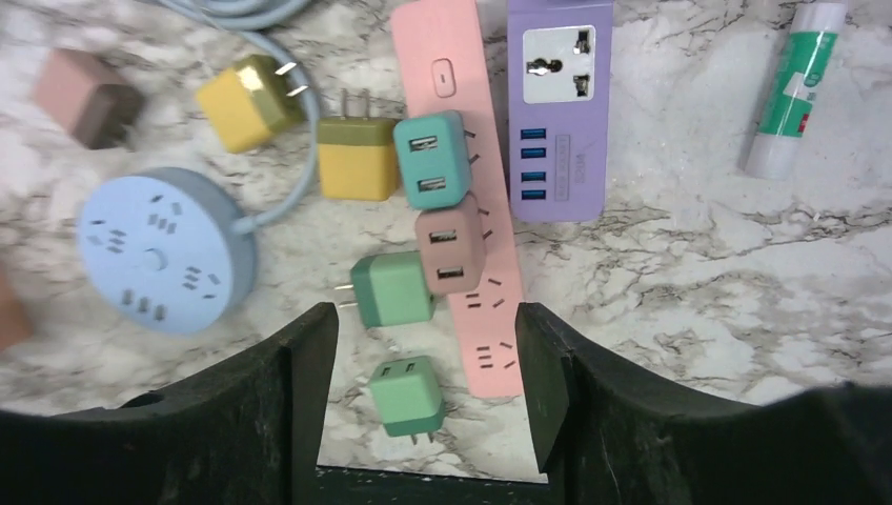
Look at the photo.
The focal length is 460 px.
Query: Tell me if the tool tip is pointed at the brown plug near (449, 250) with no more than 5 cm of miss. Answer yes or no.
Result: yes
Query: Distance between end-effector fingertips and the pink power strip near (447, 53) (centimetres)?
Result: 14.1 cm
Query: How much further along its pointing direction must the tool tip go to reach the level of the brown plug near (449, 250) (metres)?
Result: 0.055 m
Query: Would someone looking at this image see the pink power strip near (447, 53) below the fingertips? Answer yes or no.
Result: no
